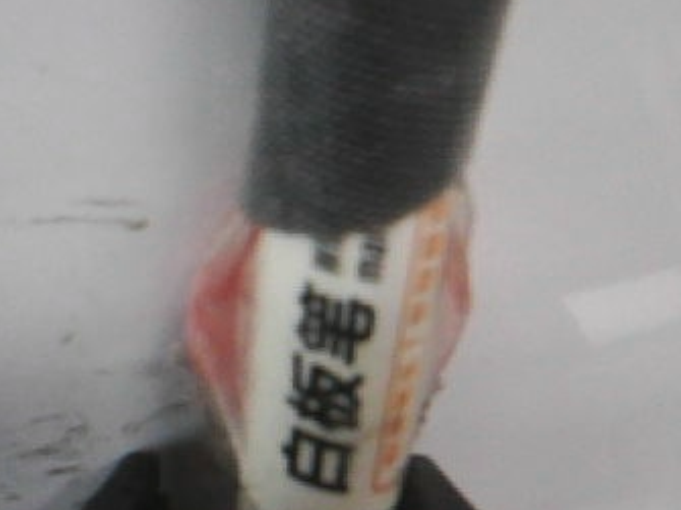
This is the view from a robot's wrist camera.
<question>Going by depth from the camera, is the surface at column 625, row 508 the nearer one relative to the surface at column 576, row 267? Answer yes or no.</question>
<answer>No</answer>
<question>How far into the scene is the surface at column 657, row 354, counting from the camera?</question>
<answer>About 124 millimetres</answer>
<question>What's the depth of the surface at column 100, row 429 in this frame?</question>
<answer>About 114 millimetres</answer>
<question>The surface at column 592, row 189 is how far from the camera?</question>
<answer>About 110 millimetres</answer>
